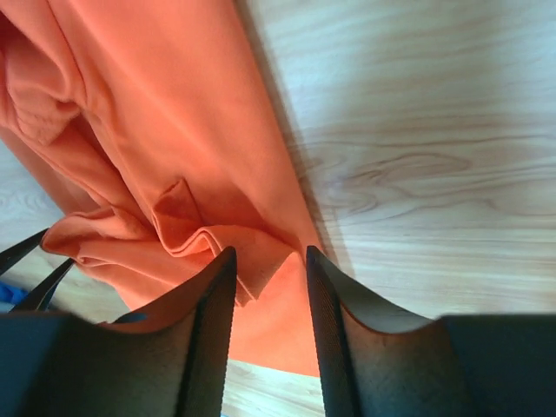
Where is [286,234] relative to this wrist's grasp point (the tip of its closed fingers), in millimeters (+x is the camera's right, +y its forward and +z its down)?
(7, 14, -7)

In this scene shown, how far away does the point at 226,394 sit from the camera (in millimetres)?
411

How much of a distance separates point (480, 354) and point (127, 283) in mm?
249

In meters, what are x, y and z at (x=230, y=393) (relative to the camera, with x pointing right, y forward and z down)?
(-0.053, 0.403, 0.226)

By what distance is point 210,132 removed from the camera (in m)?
0.149

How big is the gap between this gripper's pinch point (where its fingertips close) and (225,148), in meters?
0.051

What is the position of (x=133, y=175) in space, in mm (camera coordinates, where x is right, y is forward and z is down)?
(-77, 184, -17)

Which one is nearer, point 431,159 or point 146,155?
point 431,159

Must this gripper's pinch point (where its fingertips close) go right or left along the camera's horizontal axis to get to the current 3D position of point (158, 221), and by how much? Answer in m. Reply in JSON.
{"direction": "left", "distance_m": 0.061}

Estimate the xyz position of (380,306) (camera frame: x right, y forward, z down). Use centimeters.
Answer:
(2.6, 8.2, 2.4)

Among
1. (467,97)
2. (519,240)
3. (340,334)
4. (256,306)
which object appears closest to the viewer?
(340,334)

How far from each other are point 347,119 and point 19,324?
114 mm

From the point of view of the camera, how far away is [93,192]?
0.203 meters

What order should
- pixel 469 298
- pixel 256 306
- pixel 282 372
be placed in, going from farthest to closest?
pixel 282 372, pixel 256 306, pixel 469 298

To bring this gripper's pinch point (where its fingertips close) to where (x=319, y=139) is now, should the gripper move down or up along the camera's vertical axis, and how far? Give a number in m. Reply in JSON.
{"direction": "up", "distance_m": 0.047}

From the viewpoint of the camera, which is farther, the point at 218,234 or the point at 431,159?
the point at 218,234

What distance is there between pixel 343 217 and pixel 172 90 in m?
0.094

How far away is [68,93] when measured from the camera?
159mm

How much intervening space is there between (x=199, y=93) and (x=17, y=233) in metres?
0.366

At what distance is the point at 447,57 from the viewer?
0.099 metres

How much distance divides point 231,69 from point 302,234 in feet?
0.261

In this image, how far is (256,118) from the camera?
0.446ft

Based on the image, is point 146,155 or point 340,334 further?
point 146,155

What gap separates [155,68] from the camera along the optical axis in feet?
0.465

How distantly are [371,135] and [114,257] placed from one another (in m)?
0.180

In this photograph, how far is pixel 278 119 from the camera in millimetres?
138

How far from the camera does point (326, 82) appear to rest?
4.70 inches
